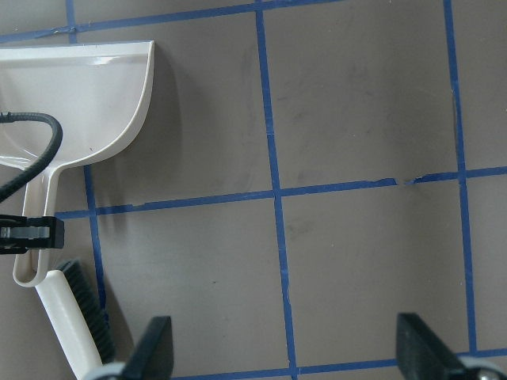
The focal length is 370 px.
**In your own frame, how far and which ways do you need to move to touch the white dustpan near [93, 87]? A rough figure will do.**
left by 22cm, up by 16cm, forward by 32cm

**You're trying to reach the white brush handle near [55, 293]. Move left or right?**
left

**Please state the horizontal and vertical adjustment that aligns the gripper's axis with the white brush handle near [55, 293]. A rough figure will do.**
left by 25cm, down by 9cm

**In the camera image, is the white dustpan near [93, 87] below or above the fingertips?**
above

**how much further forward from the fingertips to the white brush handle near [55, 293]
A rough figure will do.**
26cm

